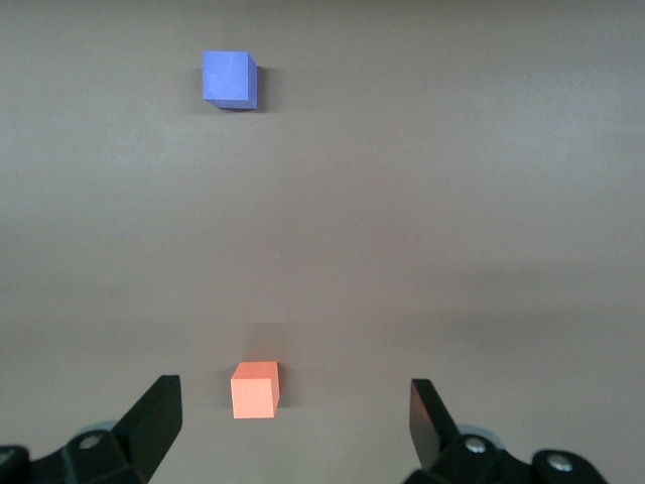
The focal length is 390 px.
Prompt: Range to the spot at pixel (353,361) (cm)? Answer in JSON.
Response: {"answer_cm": 62.4}

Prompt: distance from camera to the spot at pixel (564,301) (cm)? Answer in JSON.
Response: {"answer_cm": 60.3}

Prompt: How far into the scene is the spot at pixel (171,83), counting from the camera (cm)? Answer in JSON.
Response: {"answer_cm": 56.2}

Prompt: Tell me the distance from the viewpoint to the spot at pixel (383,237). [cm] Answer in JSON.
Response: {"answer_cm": 59.2}

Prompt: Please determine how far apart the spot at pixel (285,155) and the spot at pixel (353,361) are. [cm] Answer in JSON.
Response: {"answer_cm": 33.8}

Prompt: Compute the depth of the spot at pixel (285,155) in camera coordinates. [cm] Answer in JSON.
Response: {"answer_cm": 57.6}

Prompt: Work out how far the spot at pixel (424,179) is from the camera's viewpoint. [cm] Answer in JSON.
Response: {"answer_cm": 57.8}

